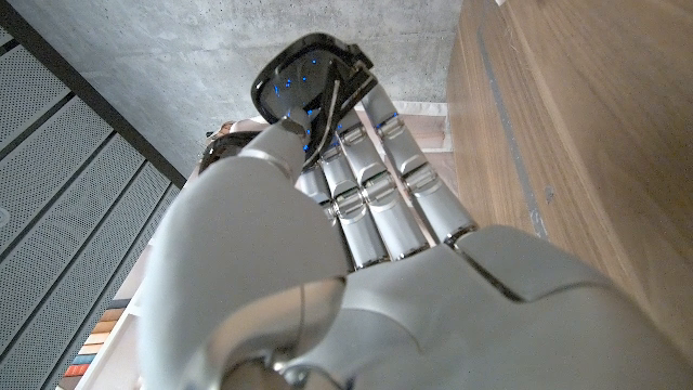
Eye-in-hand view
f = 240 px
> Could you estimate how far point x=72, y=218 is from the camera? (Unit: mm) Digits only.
1050
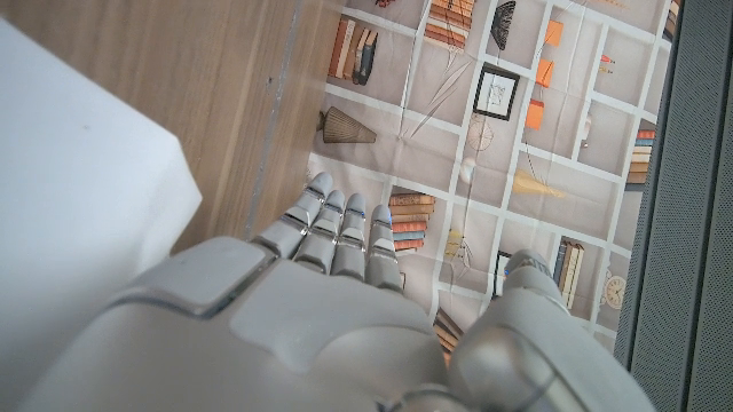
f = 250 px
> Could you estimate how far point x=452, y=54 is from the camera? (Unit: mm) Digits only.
599
